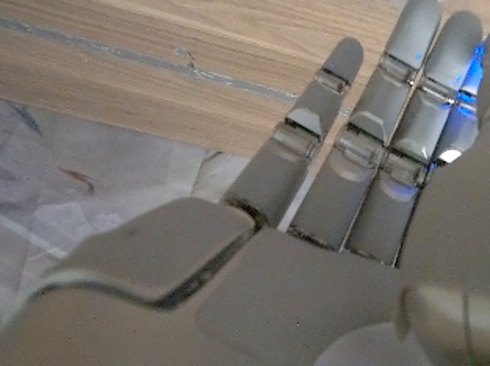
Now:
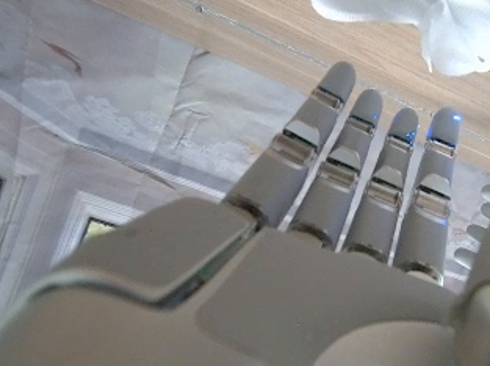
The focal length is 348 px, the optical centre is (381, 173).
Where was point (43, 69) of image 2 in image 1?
[56, 195]
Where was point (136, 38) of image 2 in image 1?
[149, 151]
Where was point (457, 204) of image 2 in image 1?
out of view
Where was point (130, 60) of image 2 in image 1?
[142, 172]
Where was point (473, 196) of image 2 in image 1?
out of view
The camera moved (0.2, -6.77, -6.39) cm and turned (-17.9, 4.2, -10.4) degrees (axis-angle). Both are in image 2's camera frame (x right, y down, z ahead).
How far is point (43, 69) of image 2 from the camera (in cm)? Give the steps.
Match in image 1: (56, 195)
Lens distortion: small, but non-square pixels can throw off triangulation
Depth by eye ≈ 50.3 cm
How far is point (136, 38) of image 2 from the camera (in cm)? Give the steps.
Match in image 1: (149, 151)
Lens distortion: small, but non-square pixels can throw off triangulation
Depth by eye ≈ 53.6 cm
